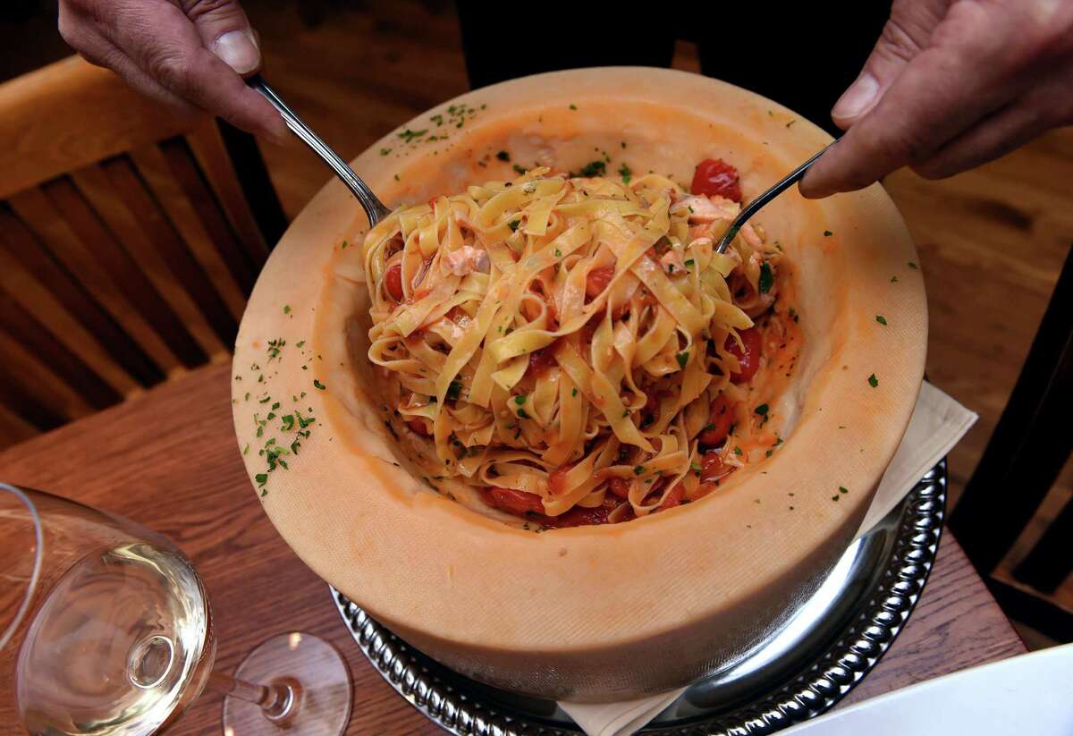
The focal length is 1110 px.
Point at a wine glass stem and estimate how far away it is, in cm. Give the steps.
Location: (258, 694)
Endpoints: (208, 681), (297, 705)
Size in pixels = √((297 - 208)² + (705 - 681)²) = 92 px
True size ≈ 4.9 cm
Distance = focal length × true size / size in pixels = 1110 × 4.9 / 92 = 59.1 cm
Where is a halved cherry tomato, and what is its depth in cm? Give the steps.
Location: (578, 517)
Endpoints: (541, 522), (610, 511)
Size in pixels = √((610 - 541)² + (522 - 511)²) = 70 px
True size ≈ 3.7 cm
Distance = focal length × true size / size in pixels = 1110 × 3.7 / 70 = 58.7 cm
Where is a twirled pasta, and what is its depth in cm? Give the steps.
Location: (574, 339)
Endpoints: (371, 297), (780, 368)
Size in pixels = √((780 - 371)² + (368 - 297)²) = 415 px
True size ≈ 22.2 cm
Distance = focal length × true size / size in pixels = 1110 × 22.2 / 415 = 59.4 cm
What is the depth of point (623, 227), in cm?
58.0
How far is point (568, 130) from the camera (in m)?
0.65
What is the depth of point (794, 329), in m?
0.60
